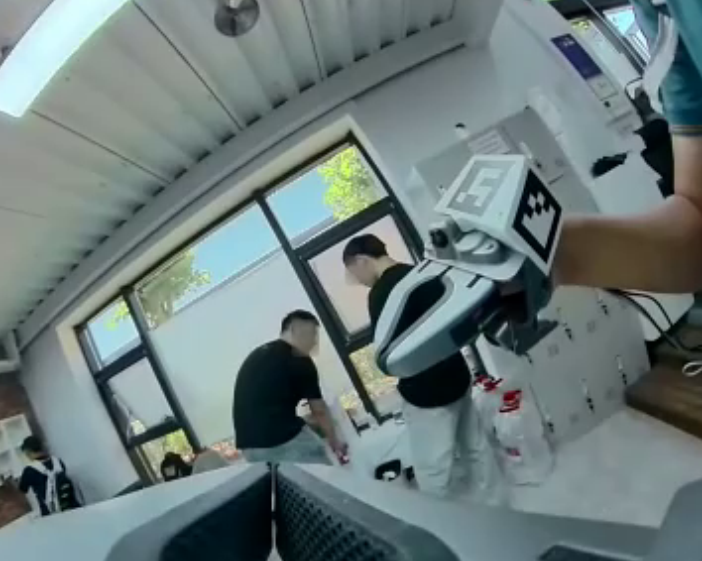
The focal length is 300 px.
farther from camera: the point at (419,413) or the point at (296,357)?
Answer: point at (296,357)
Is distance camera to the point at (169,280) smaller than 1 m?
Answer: No
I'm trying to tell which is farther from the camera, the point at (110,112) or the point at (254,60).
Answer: point at (254,60)
